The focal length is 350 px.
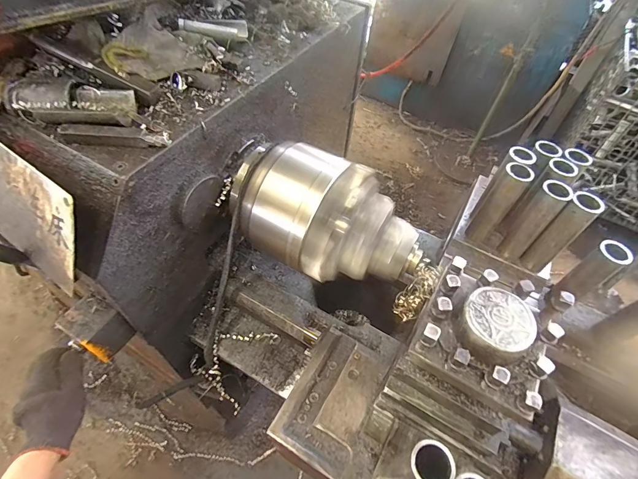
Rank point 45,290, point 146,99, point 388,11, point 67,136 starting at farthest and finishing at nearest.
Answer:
point 388,11
point 45,290
point 146,99
point 67,136

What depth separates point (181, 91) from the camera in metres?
0.524

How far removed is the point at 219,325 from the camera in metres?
0.710

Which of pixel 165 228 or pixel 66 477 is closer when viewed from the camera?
pixel 165 228

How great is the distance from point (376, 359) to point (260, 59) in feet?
1.825

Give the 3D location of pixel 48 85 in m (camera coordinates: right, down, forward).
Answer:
(-0.366, -0.208, 0.481)

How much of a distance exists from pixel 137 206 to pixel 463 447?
21.81 inches

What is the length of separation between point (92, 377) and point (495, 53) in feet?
8.211

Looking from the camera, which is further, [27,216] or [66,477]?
[66,477]

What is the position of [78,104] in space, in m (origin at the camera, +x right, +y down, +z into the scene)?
(-0.317, -0.178, 0.468)

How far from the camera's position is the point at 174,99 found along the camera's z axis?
0.517m

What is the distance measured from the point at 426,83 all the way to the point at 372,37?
452mm

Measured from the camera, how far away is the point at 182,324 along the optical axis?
695 mm

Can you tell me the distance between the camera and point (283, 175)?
54.1cm

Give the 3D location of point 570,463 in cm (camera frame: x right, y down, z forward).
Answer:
(31.0, 27.6, 43.8)

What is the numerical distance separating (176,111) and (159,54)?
0.112m

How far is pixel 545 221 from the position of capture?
589 mm

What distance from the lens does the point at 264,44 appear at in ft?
2.083

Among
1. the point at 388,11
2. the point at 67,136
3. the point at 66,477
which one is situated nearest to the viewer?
the point at 67,136

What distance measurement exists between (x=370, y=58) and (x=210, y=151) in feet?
7.091

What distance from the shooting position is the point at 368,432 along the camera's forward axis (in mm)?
530

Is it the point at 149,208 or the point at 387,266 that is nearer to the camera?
the point at 149,208

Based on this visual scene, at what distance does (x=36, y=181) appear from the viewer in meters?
0.405
